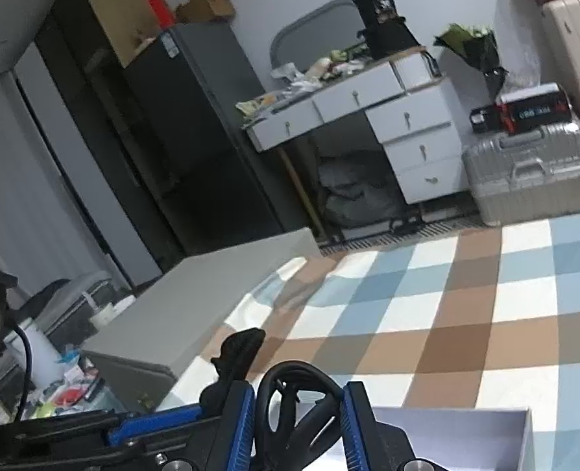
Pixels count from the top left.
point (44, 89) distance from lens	2.61 m
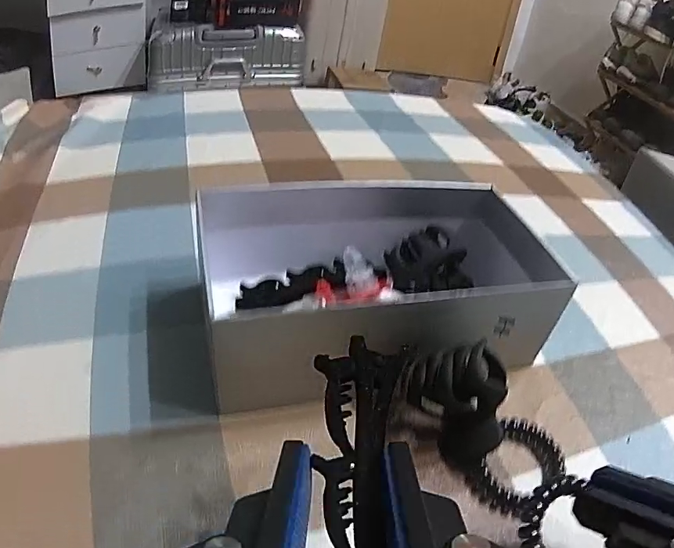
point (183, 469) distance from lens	0.19 m
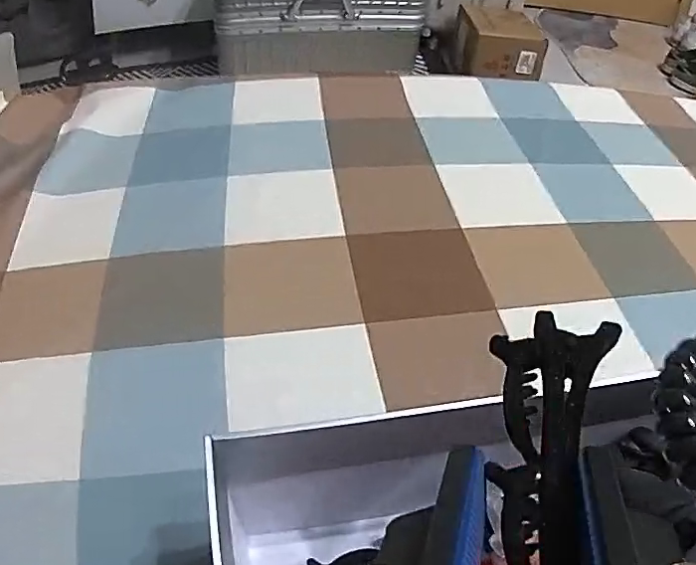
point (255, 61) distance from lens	1.30 m
